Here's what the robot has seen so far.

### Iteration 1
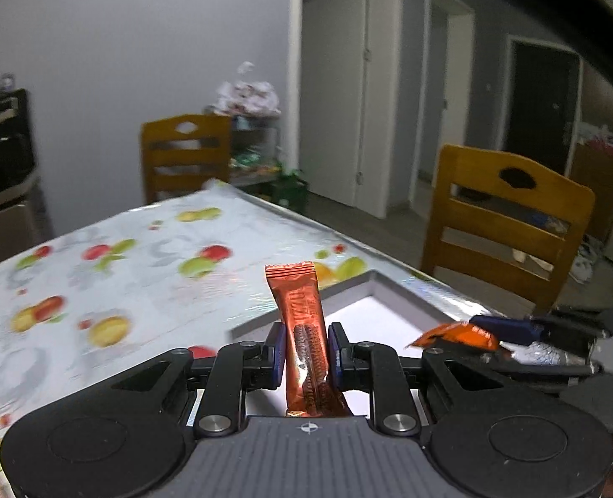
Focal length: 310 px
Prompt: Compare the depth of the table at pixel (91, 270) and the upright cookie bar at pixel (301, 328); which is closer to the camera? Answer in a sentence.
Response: Depth-wise, of the table at pixel (91, 270) and the upright cookie bar at pixel (301, 328), the nearer is the upright cookie bar.

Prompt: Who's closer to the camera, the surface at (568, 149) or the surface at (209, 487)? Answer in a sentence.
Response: Looking at the surface at (568, 149) and the surface at (209, 487), what sits nearer the lens is the surface at (209, 487).


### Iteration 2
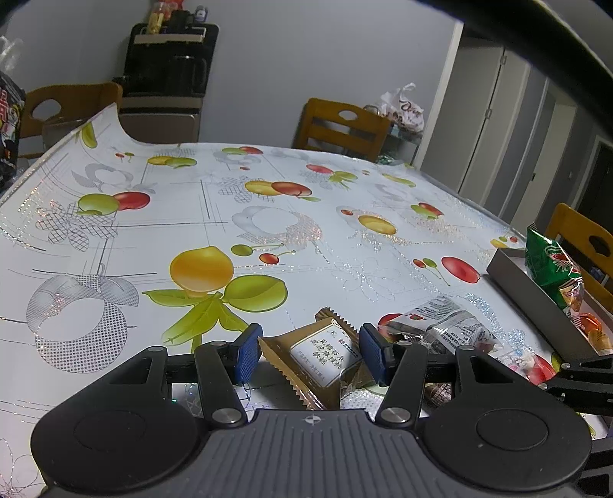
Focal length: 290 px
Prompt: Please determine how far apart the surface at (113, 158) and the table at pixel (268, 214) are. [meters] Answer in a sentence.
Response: In the real scene, the surface at (113, 158) and the table at pixel (268, 214) are separated by 0.29 m, point to point.

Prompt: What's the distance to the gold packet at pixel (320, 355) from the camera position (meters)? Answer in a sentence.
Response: The gold packet at pixel (320, 355) sits 0.13 m from the camera.

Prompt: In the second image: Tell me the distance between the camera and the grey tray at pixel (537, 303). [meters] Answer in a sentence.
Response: The camera is separated from the grey tray at pixel (537, 303) by 0.26 m.

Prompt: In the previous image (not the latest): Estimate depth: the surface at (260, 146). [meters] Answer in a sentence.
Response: In camera coordinates, the surface at (260, 146) has a depth of 1.48 m.


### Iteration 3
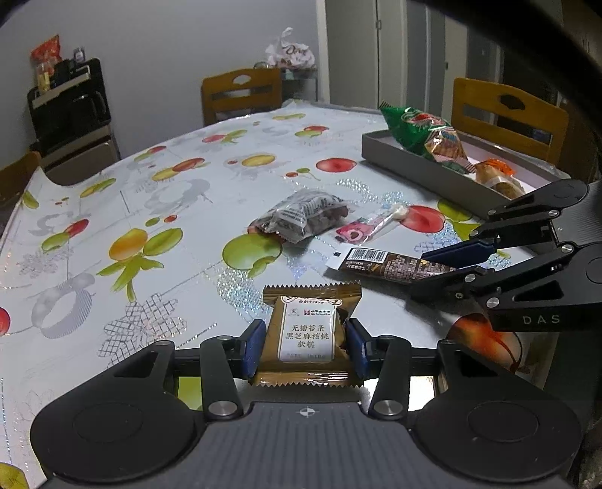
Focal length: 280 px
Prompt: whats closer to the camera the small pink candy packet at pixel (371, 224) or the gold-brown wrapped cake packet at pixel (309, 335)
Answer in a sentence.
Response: Comparing the small pink candy packet at pixel (371, 224) and the gold-brown wrapped cake packet at pixel (309, 335), the smaller distance from the camera belongs to the gold-brown wrapped cake packet.

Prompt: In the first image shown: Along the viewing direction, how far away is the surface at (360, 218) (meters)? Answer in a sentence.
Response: The depth of the surface at (360, 218) is 2.52 m.

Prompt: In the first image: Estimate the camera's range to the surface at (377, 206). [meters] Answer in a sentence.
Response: Seen from the camera, the surface at (377, 206) lies at a depth of 2.57 m.

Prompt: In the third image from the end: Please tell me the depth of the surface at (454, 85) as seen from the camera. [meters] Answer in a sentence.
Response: The surface at (454, 85) is at a depth of 2.75 m.

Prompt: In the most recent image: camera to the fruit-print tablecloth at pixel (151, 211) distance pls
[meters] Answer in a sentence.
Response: The distance from the camera to the fruit-print tablecloth at pixel (151, 211) is 0.33 m.

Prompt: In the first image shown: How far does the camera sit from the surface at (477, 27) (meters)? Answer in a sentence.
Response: The surface at (477, 27) appears at a camera distance of 2.34 m.

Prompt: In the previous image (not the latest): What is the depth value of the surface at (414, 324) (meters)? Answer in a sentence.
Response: Seen from the camera, the surface at (414, 324) lies at a depth of 0.20 m.

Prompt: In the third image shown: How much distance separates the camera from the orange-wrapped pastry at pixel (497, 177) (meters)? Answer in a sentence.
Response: The z-distance from the camera to the orange-wrapped pastry at pixel (497, 177) is 0.25 m.

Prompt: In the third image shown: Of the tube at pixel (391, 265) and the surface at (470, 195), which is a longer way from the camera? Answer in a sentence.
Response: Between the tube at pixel (391, 265) and the surface at (470, 195), the greater distance from the camera belongs to the surface at (470, 195).

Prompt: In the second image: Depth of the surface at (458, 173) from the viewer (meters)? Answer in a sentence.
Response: From where the picture was taken, the surface at (458, 173) is about 2.34 m away.

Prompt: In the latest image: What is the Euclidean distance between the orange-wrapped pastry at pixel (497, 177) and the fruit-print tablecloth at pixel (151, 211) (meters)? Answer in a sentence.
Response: Going straight from the orange-wrapped pastry at pixel (497, 177) to the fruit-print tablecloth at pixel (151, 211) covers 0.43 m.

